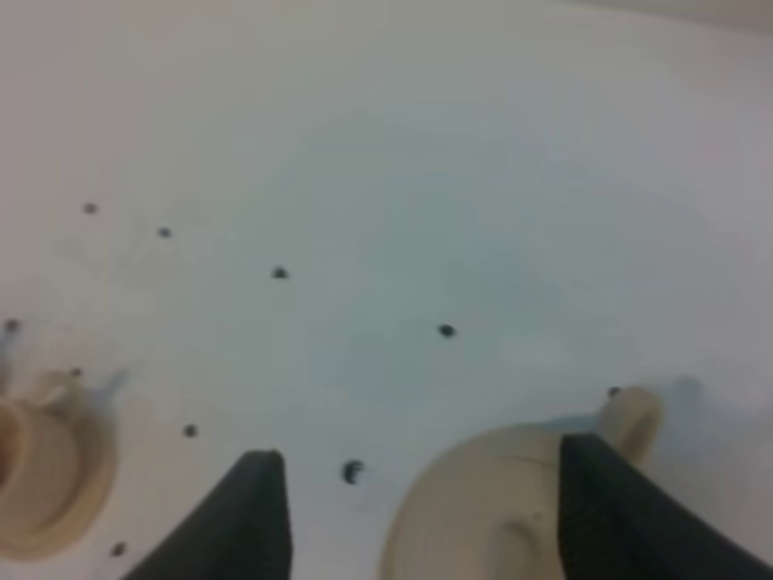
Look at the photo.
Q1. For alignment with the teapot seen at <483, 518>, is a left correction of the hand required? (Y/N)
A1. N

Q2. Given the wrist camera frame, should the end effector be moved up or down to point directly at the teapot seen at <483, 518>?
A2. down

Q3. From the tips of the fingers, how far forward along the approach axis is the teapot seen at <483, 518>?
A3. 72 mm

